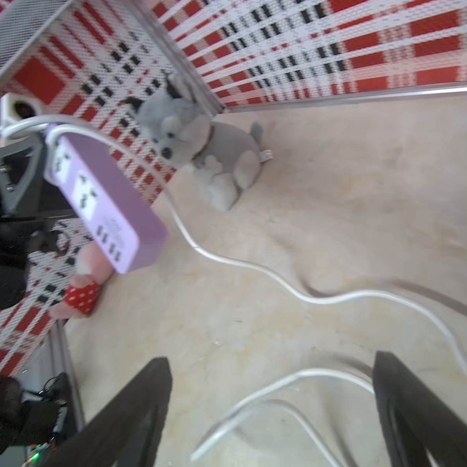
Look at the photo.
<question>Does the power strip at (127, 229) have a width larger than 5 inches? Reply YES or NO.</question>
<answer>NO</answer>
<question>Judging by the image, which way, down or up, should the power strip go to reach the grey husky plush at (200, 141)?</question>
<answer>up</answer>
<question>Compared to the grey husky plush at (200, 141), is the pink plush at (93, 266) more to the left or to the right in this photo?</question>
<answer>left</answer>
